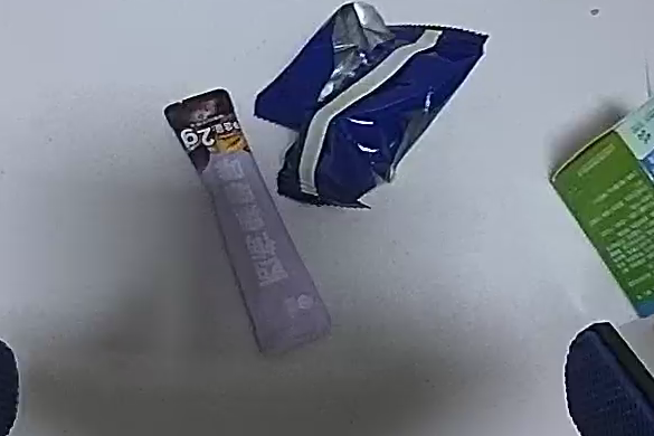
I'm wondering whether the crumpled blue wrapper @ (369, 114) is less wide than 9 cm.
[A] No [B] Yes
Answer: B
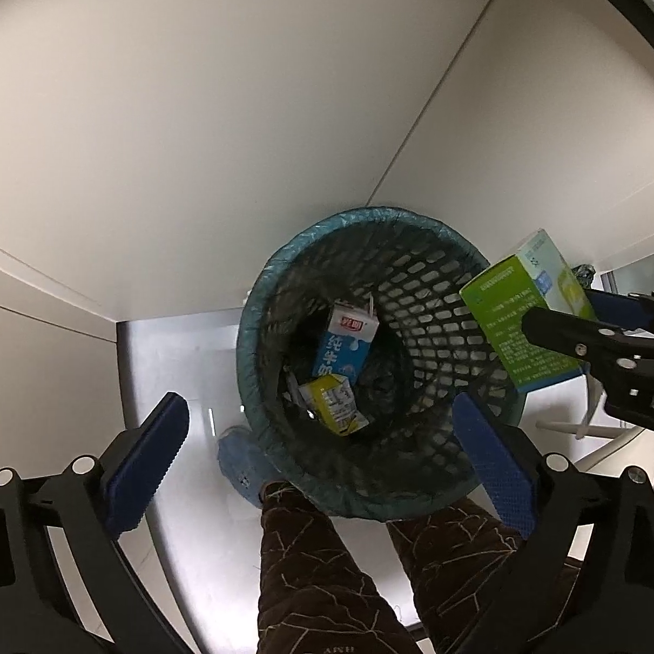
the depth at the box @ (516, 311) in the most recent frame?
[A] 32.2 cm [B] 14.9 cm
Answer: B
